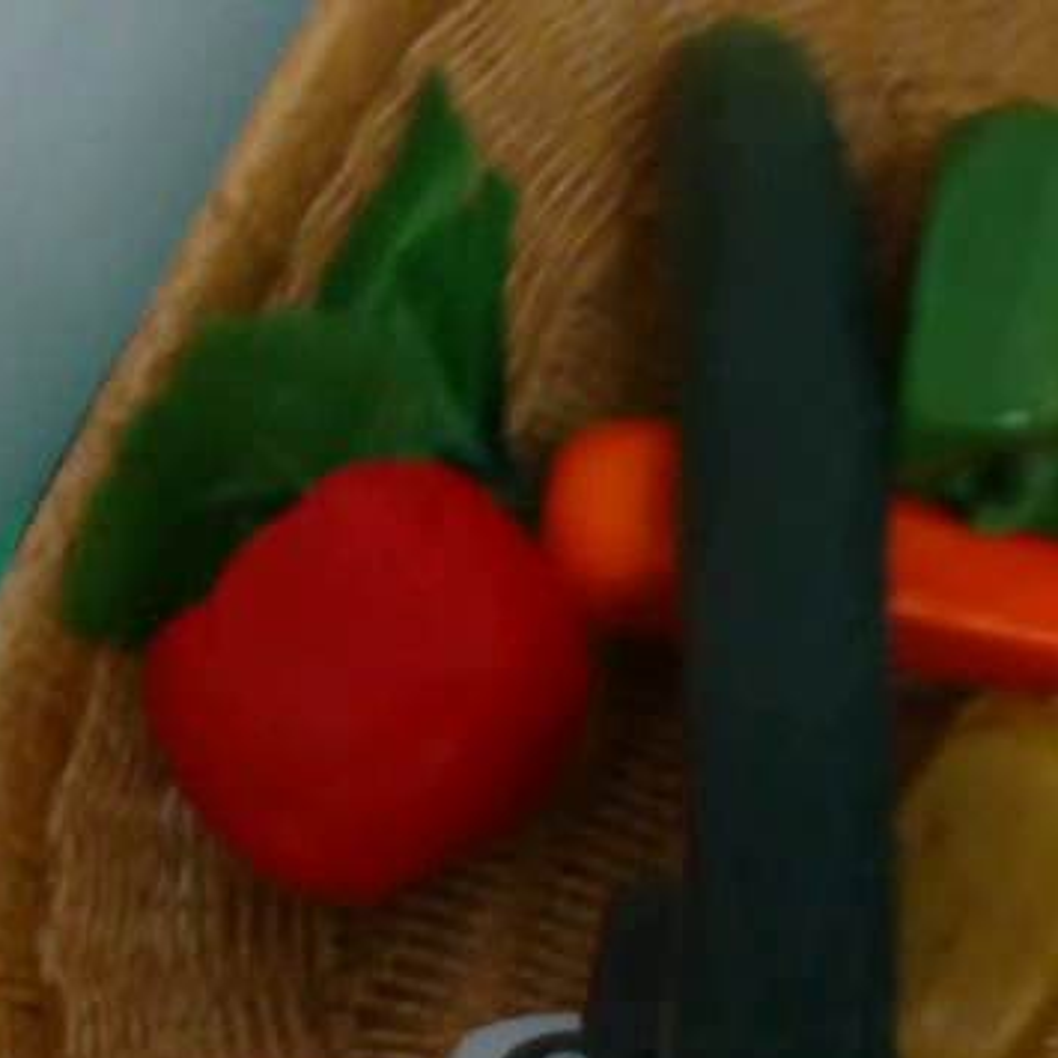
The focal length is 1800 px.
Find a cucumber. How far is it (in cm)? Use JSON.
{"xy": [788, 946], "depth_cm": 28.3}
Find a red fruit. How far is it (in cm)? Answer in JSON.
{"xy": [371, 698], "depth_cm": 30.5}
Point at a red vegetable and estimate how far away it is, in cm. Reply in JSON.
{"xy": [1026, 612], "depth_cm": 34.8}
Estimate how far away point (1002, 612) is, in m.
0.348
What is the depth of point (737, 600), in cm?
30.5
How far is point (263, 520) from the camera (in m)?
0.325
